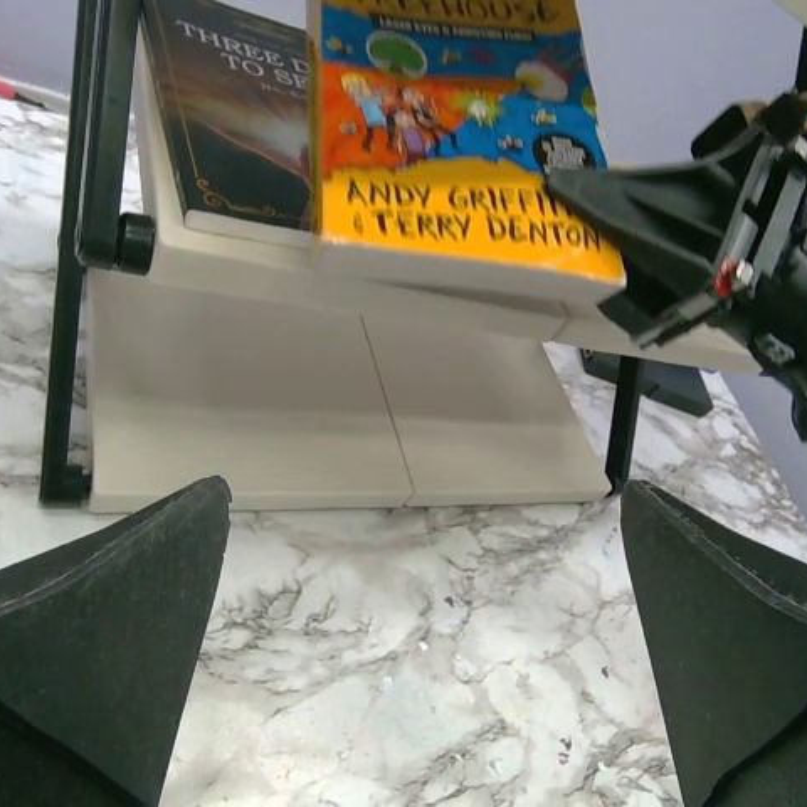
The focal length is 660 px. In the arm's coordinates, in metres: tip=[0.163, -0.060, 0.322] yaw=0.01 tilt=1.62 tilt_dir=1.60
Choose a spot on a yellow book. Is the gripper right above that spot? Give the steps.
Yellow book: pixel (446, 101)
Going straight down, the gripper lands at: (159, 796)
Offset right in the picture ≈ 0.001 m
Offset up in the picture ≈ 0.207 m
Picture right, in the arm's axes = (cos(yaw), sin(yaw)) = (cos(0.01), sin(0.01)) = (1.000, 0.010)
Picture up, in the arm's axes = (-sin(yaw), cos(yaw)) = (-0.010, 1.000)
Move = offset right × picture right + offset up × picture up = 0.001 × (1.000, 0.010) + 0.207 × (-0.010, 1.000) = (-0.001, 0.207) m
Goal = tip + move = (0.163, -0.060) + (-0.001, 0.207) = (0.162, 0.147) m
Distance to move = √((-0.001)² + 0.207²) = 0.207 m
Lined up (within 0.02 m)? 0.207 ≥ 0.02, so no
